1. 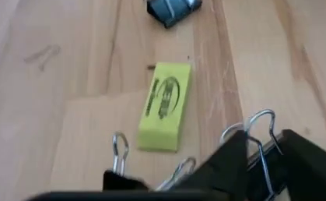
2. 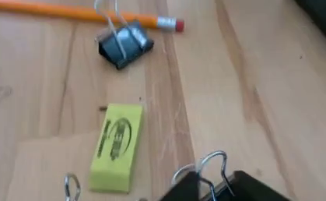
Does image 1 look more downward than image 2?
Yes
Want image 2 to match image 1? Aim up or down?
Down
